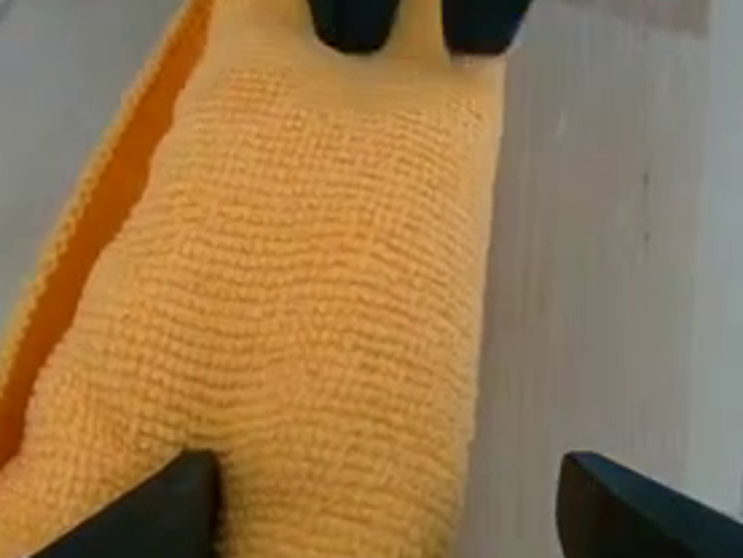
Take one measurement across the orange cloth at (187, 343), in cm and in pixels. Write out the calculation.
Actual size ≈ 6.0 cm
Edges: (14, 324), (473, 377)
Apparent size = √((473 − 14)² + (377 − 324)²) = 462 px
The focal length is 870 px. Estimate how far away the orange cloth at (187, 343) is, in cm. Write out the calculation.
Distance = focal length × actual size / apparent size = 870 × 6.0 / 462 = 11.3 cm
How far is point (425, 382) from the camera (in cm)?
10.6
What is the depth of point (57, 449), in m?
0.103
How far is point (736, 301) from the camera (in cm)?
12.8
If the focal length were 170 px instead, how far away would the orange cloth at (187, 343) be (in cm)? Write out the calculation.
Distance = focal length × actual size / apparent size = 170 × 6.0 / 462 = 2.2 cm
